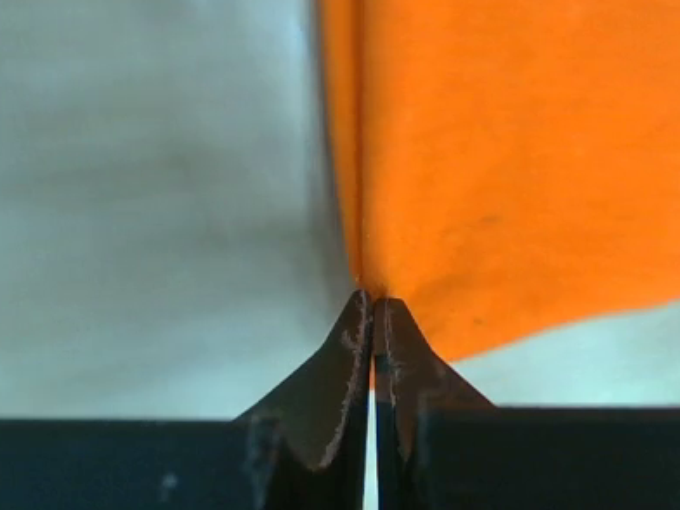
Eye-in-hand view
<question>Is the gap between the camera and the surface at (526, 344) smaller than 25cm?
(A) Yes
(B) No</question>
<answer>A</answer>
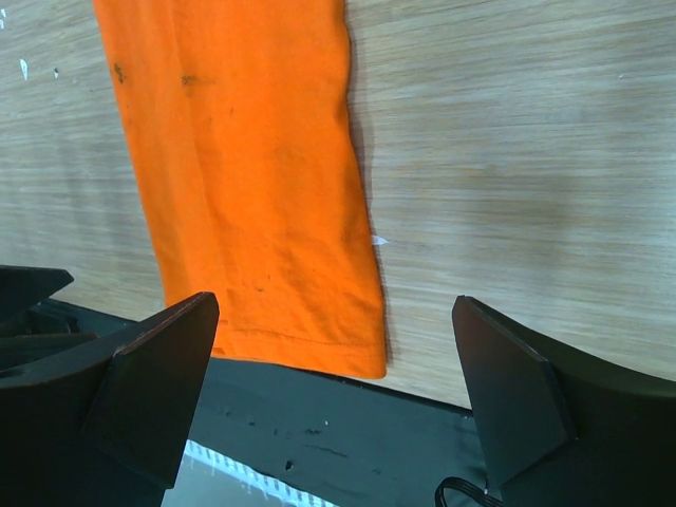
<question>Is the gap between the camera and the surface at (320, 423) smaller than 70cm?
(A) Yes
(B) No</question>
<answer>A</answer>
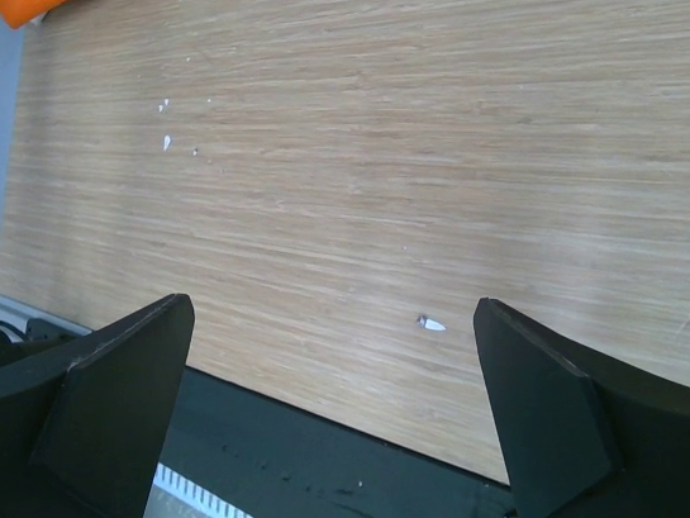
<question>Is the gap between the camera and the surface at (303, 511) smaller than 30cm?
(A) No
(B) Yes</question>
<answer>A</answer>
